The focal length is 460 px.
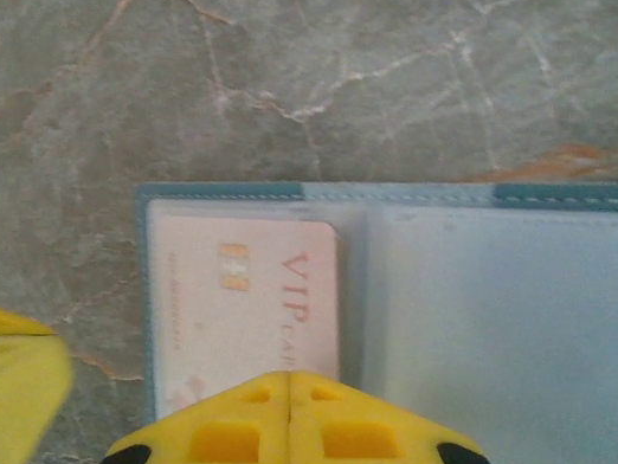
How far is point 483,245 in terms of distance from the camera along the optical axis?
9.1 cm

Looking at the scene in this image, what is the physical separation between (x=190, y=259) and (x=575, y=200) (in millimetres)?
87

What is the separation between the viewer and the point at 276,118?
0.378ft

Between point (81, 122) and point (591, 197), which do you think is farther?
point (81, 122)

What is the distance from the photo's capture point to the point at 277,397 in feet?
0.259

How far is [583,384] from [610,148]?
0.137 feet

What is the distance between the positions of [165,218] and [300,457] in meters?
0.079

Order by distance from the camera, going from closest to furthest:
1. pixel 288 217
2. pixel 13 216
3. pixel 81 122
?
pixel 288 217, pixel 81 122, pixel 13 216

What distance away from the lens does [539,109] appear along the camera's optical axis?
0.281 feet

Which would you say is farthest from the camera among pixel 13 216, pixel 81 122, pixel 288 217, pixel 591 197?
pixel 13 216

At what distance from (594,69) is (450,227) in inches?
1.46

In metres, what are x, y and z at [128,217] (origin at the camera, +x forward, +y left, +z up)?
(0.149, 0.059, 0.005)

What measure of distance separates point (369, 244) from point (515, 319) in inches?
1.24

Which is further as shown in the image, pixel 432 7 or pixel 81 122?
pixel 81 122

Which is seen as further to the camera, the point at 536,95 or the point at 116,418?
the point at 116,418

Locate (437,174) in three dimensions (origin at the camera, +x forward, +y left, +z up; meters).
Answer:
(0.097, -0.027, 0.012)

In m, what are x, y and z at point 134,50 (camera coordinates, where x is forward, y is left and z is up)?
(0.140, 0.054, 0.057)

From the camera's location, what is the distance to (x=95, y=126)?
153mm

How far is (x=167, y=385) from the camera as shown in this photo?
12.9 centimetres

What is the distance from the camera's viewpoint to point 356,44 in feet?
0.336

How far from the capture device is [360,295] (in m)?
0.103

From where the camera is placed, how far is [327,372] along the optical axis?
0.103 m

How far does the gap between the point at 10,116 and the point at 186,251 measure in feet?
0.398
